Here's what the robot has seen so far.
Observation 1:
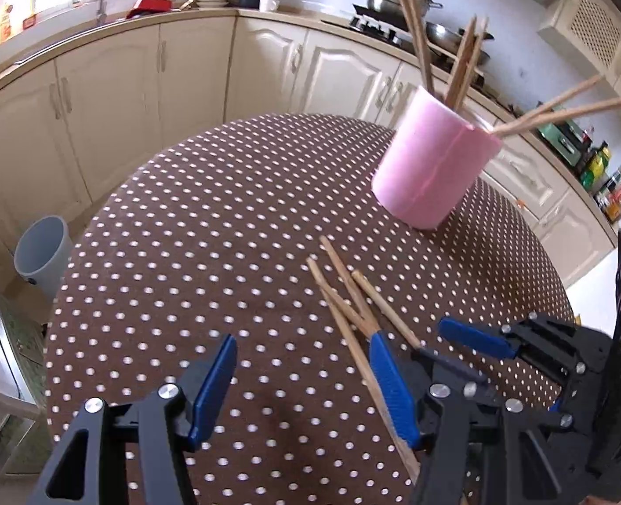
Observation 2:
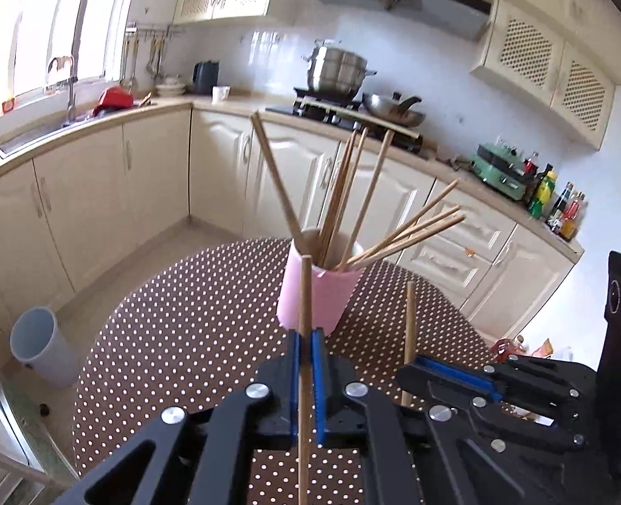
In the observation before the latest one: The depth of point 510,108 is 34 inches.
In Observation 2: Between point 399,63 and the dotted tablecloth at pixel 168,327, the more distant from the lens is point 399,63.
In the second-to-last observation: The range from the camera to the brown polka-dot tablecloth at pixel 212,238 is 8 inches.
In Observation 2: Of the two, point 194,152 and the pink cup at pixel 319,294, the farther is point 194,152.
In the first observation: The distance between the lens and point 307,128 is 13 inches.
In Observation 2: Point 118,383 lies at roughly 9 inches from the camera.
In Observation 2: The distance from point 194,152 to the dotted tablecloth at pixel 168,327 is 56 inches.
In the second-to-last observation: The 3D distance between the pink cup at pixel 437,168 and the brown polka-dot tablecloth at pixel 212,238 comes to 7 inches.
